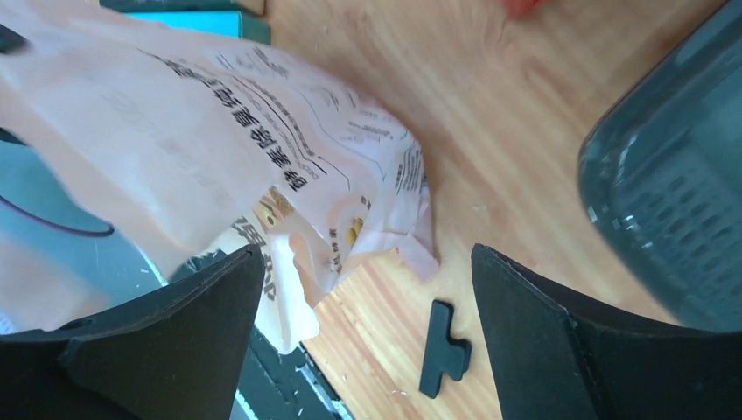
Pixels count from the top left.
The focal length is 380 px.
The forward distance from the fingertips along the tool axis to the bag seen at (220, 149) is 4.0cm.
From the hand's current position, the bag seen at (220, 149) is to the left.
